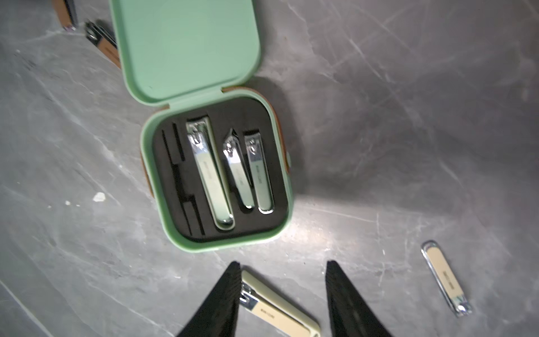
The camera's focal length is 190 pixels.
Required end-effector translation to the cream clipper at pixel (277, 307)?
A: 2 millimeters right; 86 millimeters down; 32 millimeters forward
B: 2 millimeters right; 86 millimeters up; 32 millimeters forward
A
